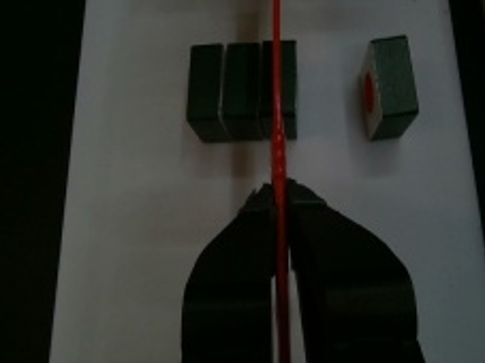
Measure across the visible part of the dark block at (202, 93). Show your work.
Physical size ≈ 1.8 cm
Edge pixels: (189, 95), (221, 92)
Size in the image = √((221 - 189)² + (95 - 92)²) = 32 px
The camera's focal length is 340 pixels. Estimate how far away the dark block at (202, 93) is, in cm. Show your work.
Distance from the camera = focal length · physical size / size in the image = 340 · 1.8 / 32 = 19.1 cm
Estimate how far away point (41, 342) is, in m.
0.197
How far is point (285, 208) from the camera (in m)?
0.117
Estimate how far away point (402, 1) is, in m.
0.221
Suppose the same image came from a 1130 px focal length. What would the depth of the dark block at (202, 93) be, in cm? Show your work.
Distance from the camera = focal length · physical size / size in the image = 1130 · 1.8 / 32 = 63.6 cm
